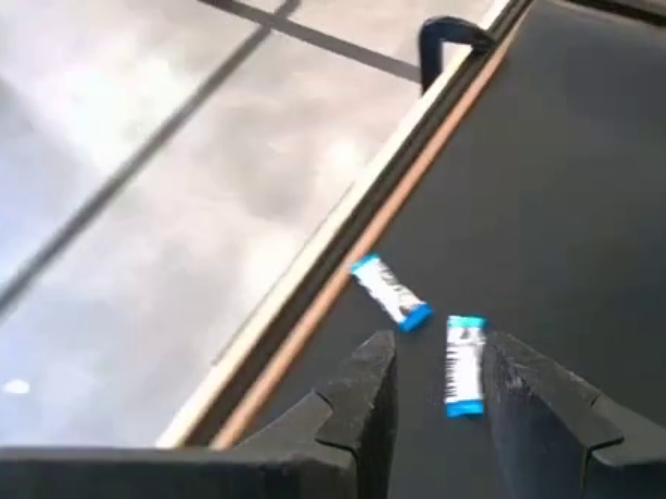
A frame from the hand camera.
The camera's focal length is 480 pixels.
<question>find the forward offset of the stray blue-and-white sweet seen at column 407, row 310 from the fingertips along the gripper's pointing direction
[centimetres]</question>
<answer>About 32.9 centimetres, forward only.</answer>
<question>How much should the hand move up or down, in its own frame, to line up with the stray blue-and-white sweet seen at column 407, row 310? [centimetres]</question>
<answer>It's 13.8 centimetres down.</answer>
